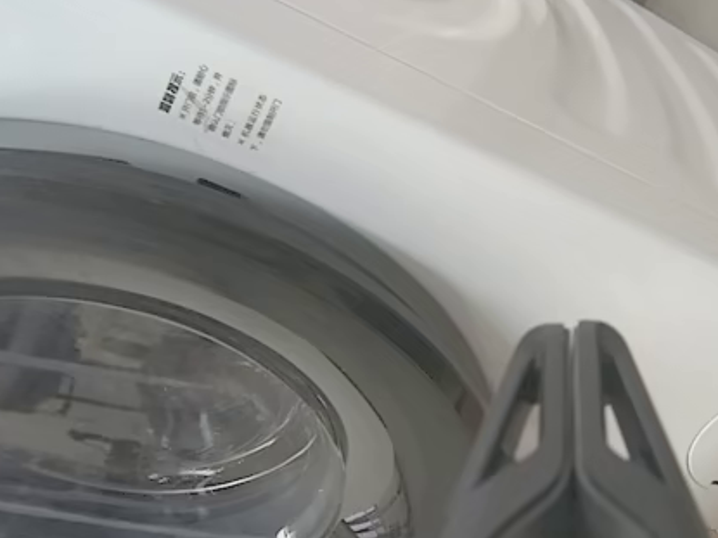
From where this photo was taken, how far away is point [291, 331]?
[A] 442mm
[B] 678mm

A

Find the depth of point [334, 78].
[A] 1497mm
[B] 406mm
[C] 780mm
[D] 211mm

B

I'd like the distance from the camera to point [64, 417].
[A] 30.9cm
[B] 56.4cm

B

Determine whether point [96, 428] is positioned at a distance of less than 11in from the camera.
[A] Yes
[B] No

B

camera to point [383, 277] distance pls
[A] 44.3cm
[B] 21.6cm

A

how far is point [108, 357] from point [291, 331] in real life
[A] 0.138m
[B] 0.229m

A

